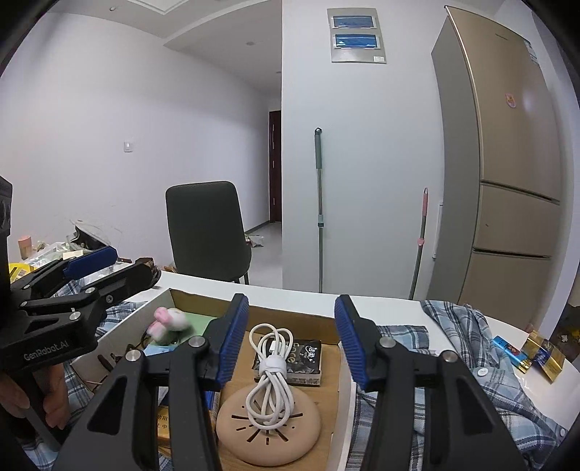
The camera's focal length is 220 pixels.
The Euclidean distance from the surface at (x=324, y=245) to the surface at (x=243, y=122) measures 2.67m.
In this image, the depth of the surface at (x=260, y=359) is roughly 0.18m.
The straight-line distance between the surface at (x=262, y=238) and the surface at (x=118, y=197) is 2.23m.
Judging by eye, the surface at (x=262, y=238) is 3.36m from the camera.
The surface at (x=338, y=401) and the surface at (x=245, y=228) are 3.46m apart.
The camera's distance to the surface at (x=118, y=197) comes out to 1.38m.
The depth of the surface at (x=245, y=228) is 3.52m.
